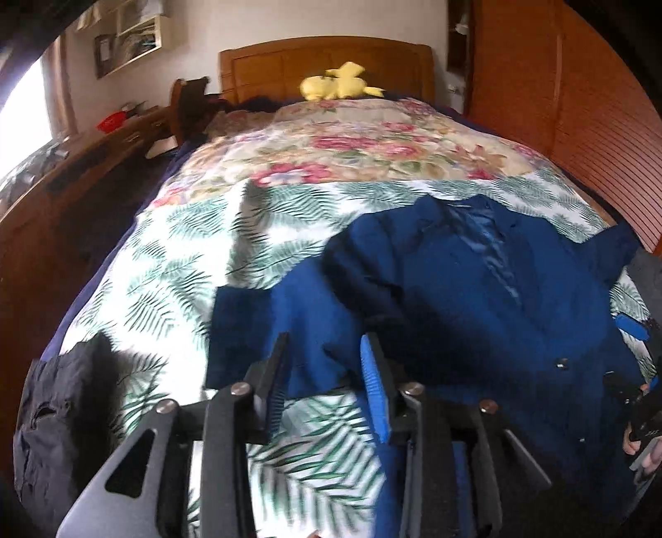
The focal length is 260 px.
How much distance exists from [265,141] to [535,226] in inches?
34.96

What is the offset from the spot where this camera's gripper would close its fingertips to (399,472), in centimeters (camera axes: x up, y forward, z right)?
(-10.5, 0.4, 5.1)

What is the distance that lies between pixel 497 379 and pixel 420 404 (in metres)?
0.202

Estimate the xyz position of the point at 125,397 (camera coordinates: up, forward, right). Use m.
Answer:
(-0.126, 0.177, -0.210)

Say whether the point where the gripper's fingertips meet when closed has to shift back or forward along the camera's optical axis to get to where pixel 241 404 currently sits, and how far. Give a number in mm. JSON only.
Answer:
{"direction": "back", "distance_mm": 60}

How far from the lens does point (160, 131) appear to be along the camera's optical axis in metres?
1.170

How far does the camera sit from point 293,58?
116.7 cm

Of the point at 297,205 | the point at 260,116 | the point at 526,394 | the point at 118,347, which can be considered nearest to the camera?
the point at 526,394

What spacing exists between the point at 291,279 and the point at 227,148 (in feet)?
2.549

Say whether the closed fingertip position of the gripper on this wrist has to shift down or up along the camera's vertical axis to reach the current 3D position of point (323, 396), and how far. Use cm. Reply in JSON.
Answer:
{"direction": "down", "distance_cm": 7.6}

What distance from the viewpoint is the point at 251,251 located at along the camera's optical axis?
0.362 metres

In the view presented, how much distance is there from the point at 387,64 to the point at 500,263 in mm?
1674

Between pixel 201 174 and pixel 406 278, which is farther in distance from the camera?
pixel 201 174

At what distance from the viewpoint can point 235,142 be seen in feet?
2.860

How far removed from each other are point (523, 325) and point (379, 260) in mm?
212

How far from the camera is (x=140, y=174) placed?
0.979m

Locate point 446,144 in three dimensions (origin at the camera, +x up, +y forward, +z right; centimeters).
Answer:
(47.3, 75.7, 42.7)

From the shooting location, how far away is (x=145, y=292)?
310 mm

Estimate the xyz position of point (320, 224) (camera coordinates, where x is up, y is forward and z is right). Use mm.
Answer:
(83, 410, -13)

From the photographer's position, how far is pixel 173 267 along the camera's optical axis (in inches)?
13.63

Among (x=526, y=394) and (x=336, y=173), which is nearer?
(x=526, y=394)

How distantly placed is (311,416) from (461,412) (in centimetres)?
16.6

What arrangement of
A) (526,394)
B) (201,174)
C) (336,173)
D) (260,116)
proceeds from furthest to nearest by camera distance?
1. (260,116)
2. (201,174)
3. (336,173)
4. (526,394)

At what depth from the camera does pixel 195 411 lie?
0.067 m

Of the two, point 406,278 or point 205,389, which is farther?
point 406,278

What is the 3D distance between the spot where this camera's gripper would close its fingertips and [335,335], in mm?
104

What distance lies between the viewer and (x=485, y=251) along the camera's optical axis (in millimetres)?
347
